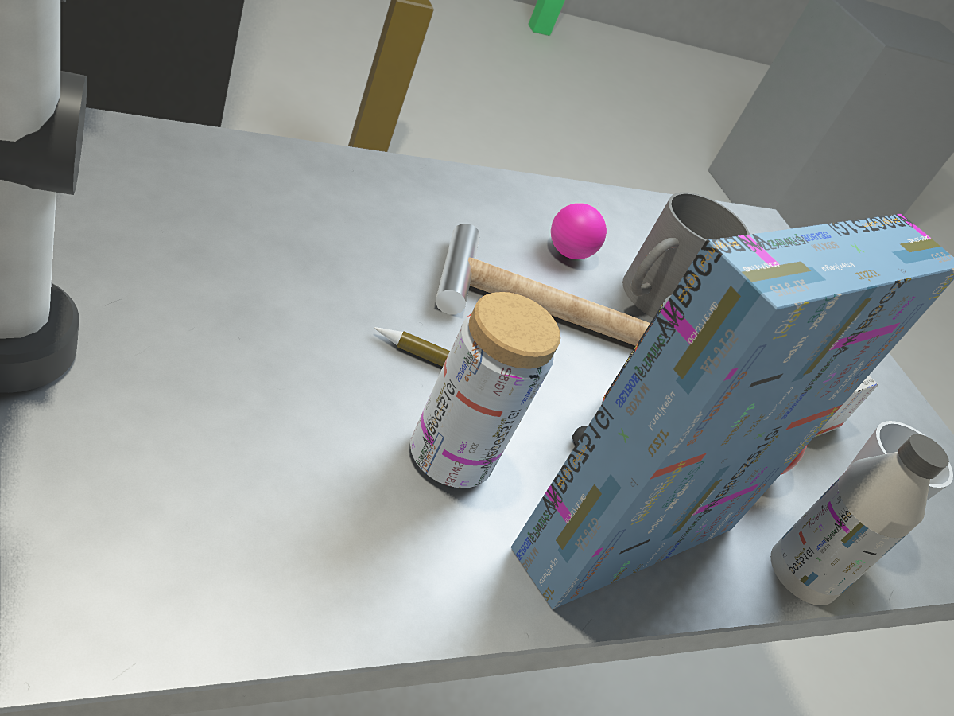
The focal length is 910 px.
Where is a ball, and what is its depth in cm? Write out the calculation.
Location: (578, 231)
Edges: (553, 218), (602, 243)
Size in pixels = √((602 − 553)² + (243 − 218)²) = 55 px
Physical size ≈ 5.5 cm
Depth = focal length × physical size / size in pixels = 910 × 5.5 / 55 = 91.0 cm
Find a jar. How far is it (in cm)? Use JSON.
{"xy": [484, 388], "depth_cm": 59.6}
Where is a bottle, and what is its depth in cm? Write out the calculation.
Location: (857, 521)
Edges: (789, 590), (936, 443)
Size in pixels = √((936 − 789)² + (590 − 443)²) = 208 px
Physical size ≈ 16.0 cm
Depth = focal length × physical size / size in pixels = 910 × 16.0 / 208 = 70.0 cm
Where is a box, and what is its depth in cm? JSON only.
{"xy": [727, 393], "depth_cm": 49.4}
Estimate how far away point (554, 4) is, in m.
3.46
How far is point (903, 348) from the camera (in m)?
2.75
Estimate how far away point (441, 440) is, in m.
0.64
